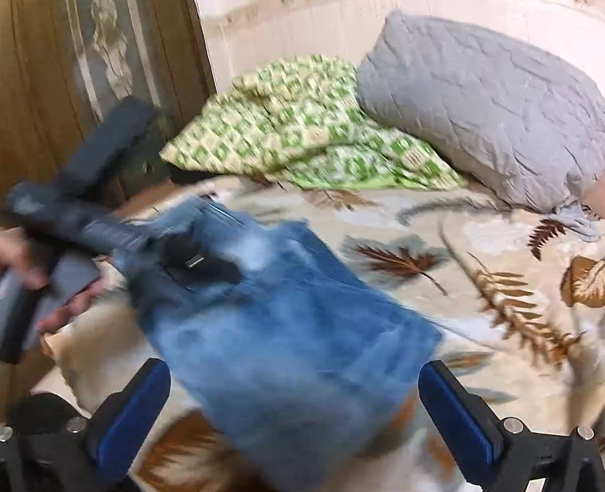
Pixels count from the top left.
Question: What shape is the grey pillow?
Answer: It is a plump, roughly rectangular shape with rounded corners.

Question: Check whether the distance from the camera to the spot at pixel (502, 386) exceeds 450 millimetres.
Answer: No

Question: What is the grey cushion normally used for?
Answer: Resting your head

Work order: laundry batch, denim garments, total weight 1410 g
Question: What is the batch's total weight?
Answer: 1410 g

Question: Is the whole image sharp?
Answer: No, there is motion blur, especially around the black device on the left.

